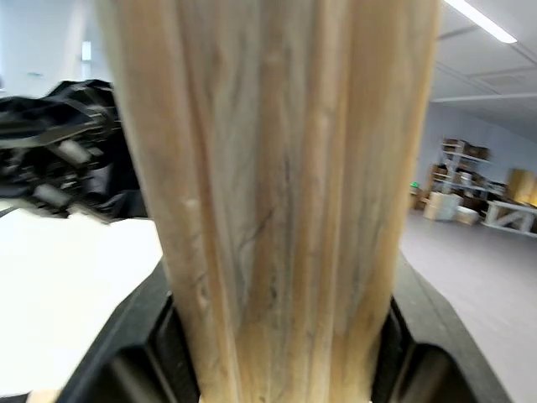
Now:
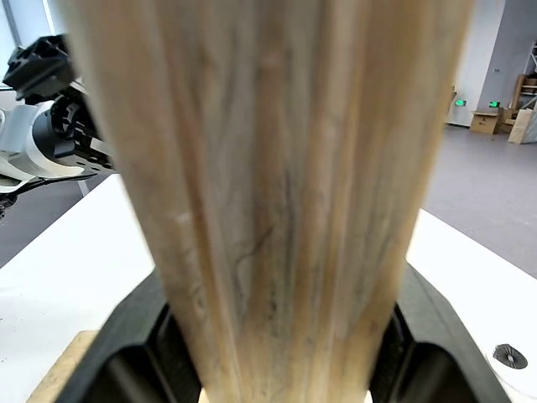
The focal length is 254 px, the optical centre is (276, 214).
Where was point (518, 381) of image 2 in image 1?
out of view
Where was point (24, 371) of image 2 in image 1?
out of view
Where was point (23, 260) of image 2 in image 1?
out of view
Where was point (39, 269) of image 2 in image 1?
out of view
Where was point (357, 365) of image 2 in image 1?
moved
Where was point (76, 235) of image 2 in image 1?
out of view
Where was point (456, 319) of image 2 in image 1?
on the gripper
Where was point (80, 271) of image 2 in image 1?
out of view
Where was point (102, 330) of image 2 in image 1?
on the gripper
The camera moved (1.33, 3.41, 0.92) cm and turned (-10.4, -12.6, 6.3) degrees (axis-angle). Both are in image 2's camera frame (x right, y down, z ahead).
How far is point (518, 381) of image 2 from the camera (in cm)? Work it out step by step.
Match in image 1: out of view, so can't triangulate
Estimated depth ≈ 19.4 cm
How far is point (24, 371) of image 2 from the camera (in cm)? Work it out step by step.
Match in image 1: out of view, so can't triangulate
Estimated depth ≈ 22.3 cm
